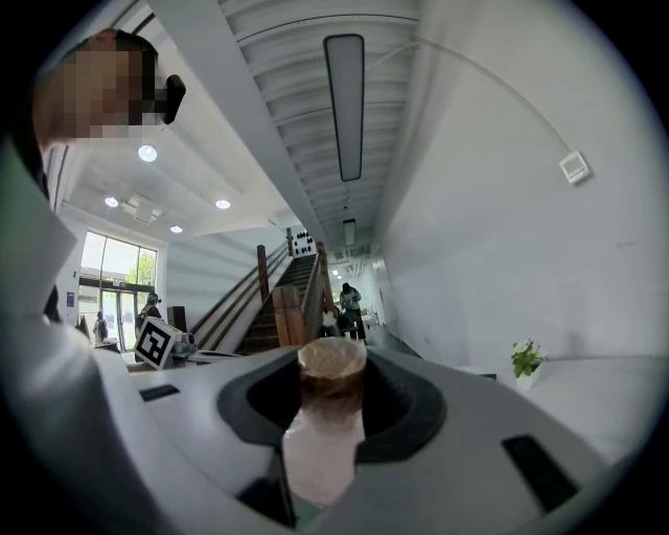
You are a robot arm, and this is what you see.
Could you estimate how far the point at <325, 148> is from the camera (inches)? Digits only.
54.6
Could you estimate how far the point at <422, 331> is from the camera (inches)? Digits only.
69.8
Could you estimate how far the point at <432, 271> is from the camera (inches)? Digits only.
54.0
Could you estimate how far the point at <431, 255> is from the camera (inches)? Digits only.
52.7
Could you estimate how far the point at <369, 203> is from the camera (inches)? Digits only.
102.4
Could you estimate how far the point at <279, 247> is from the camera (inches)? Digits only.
184.5
